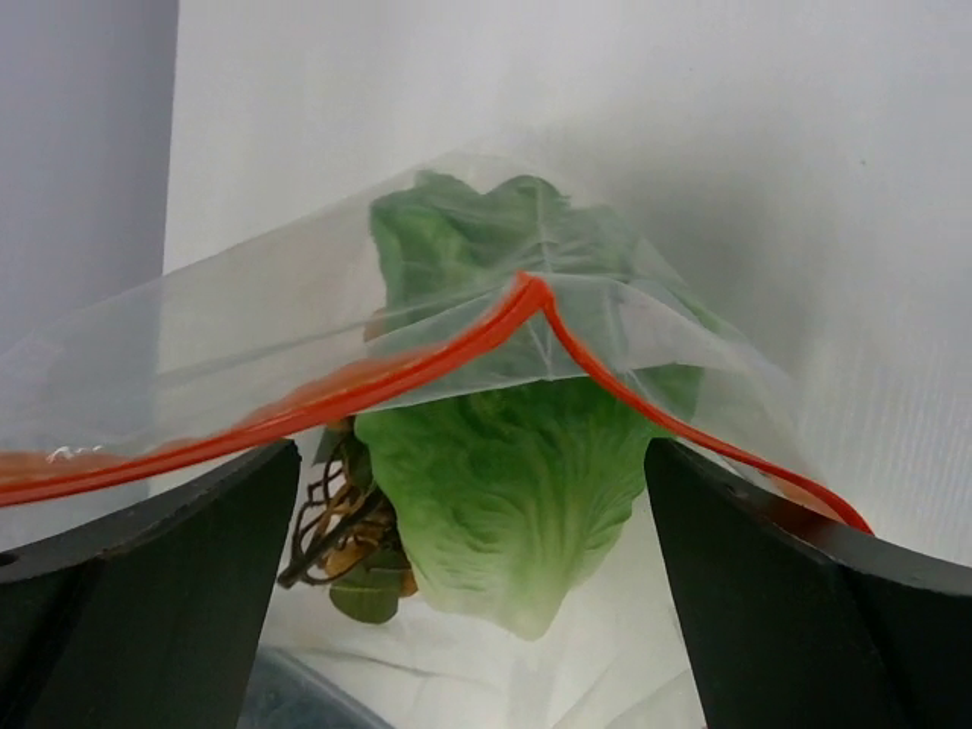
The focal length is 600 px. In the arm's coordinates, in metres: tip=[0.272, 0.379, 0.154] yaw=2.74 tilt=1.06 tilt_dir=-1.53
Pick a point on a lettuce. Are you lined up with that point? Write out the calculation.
Lettuce: at (501, 471)
Spot straight below the gripper: (559, 439)
Error right in the image ≈ -0.017 m
Error up in the image ≈ -0.011 m
Image right, in the arm's axes = (cos(yaw), sin(yaw)) = (cos(2.74), sin(2.74)) = (-0.920, 0.391)
Image up, in the arm's axes = (-sin(yaw), cos(yaw)) = (-0.391, -0.920)
Move = error right · image right + error up · image up = -0.017 · (-0.920, 0.391) + (-0.011) · (-0.391, -0.920) = (0.020, 0.003) m
Goal = tip + move = (0.272, 0.379) + (0.020, 0.003) = (0.292, 0.382) m
Length of the move = √(0.020² + 0.003²) = 0.02022 m
Lined up (within 0.02 m)? 0.02022 ≥ 0.02, so no
